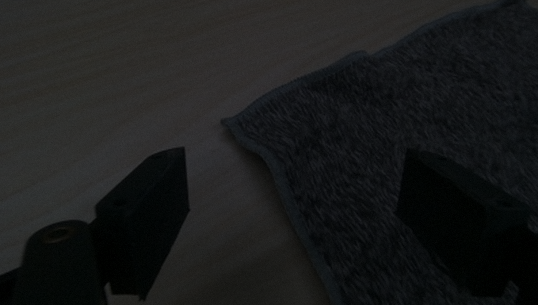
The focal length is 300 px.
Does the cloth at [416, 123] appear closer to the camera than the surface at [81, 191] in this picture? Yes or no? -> no
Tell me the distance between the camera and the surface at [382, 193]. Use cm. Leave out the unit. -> 13.7
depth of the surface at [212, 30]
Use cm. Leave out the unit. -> 18.5
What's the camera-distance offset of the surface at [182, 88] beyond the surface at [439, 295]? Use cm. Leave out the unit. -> 5.4
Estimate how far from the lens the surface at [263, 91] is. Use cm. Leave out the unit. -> 16.8
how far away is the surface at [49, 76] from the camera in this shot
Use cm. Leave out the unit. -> 15.5
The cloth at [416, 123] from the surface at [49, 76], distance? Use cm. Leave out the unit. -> 20.2
